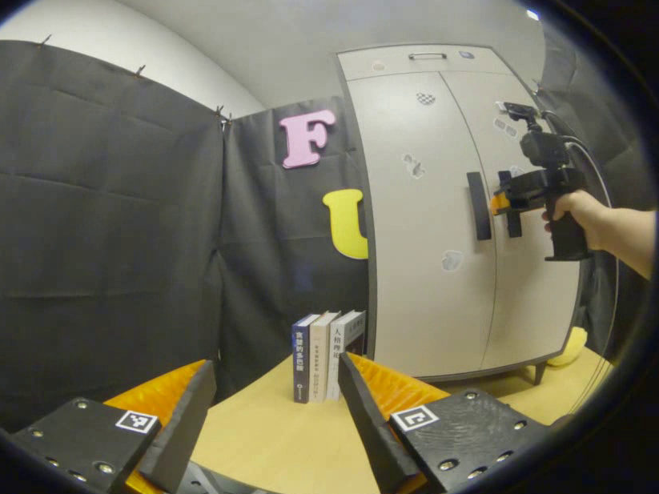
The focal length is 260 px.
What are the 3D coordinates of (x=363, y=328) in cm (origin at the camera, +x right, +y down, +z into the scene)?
(11.8, 29.0, 77.2)

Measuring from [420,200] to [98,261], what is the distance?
0.92m

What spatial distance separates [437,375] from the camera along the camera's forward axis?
1.595ft

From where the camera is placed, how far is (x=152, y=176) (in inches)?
30.58

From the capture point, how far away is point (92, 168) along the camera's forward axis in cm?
51.4

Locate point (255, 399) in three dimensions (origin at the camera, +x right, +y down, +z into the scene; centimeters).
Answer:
(-19.2, 53.8, 63.3)

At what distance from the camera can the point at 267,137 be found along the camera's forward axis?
1.22 m

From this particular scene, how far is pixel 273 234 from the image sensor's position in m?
1.18

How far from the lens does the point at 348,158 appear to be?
45.40 inches

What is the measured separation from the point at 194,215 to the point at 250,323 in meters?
0.65

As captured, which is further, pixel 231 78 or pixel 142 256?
pixel 231 78

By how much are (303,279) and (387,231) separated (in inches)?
27.02

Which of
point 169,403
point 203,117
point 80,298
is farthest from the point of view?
point 203,117

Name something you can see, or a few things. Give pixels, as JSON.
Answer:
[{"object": "wooden table", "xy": [275, 447]}]

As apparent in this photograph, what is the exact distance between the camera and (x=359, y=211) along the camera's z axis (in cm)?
109.5

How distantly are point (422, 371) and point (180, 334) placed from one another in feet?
2.95

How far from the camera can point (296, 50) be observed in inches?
68.71

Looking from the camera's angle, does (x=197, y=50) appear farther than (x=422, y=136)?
Yes
